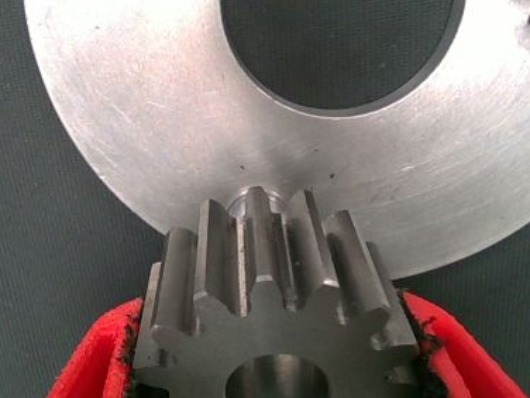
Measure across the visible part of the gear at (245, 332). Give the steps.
True size ≈ 4.0 cm
Edge pixels: (139, 329), (414, 339)
Size in the image = √((414 - 139)² + (339 - 329)²) = 275 px
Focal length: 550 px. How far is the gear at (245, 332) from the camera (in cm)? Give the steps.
Depth = focal length · true size / size in the image = 550 · 4.0 / 275 = 8.0 cm
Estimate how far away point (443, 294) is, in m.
0.141
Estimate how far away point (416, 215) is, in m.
0.129
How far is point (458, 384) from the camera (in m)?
0.071
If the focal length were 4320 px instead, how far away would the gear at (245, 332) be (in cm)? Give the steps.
Depth = focal length · true size / size in the image = 4320 · 4.0 / 275 = 62.8 cm
